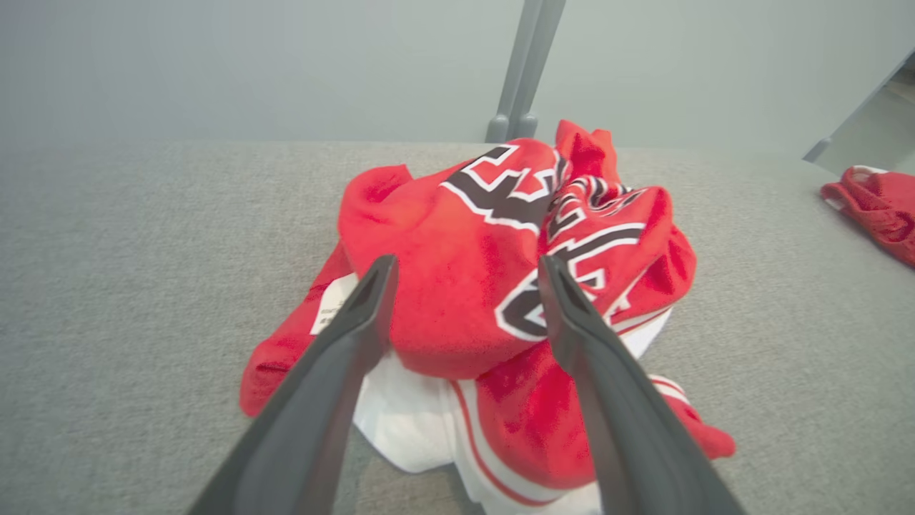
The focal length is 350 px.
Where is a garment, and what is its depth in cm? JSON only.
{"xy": [535, 201], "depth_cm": 13.7}
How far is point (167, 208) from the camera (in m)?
0.229
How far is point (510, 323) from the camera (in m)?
0.110
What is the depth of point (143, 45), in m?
0.443
